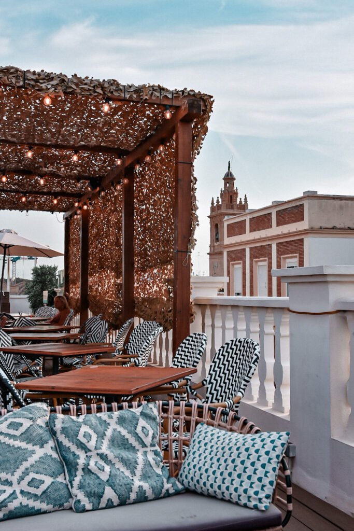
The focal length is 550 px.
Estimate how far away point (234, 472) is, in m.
1.874
